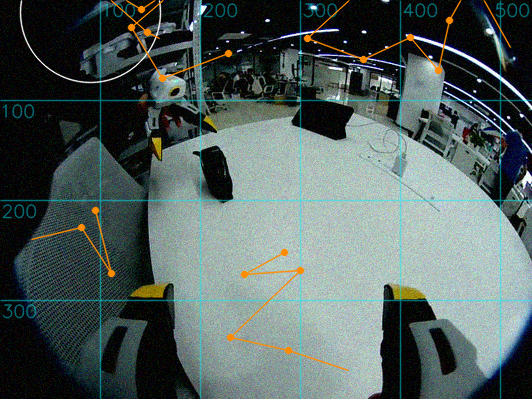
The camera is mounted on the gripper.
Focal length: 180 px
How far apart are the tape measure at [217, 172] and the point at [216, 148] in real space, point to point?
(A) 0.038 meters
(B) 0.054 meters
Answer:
(B) 0.054 meters
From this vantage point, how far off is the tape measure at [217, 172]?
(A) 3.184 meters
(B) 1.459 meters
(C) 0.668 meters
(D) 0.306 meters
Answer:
(D) 0.306 meters
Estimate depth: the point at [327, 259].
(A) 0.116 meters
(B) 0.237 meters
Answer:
(B) 0.237 meters
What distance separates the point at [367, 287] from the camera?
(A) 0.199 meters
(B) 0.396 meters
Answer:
(A) 0.199 meters
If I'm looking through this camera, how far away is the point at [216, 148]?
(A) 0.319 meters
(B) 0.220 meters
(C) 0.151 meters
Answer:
(A) 0.319 meters
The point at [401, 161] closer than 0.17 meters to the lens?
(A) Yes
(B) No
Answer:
(B) No
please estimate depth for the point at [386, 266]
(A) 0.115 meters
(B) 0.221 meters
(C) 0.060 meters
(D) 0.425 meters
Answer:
(B) 0.221 meters
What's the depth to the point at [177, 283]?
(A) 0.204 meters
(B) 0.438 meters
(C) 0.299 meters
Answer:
(A) 0.204 meters
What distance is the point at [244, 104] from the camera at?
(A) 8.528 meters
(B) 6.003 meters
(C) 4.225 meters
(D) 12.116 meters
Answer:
(C) 4.225 meters
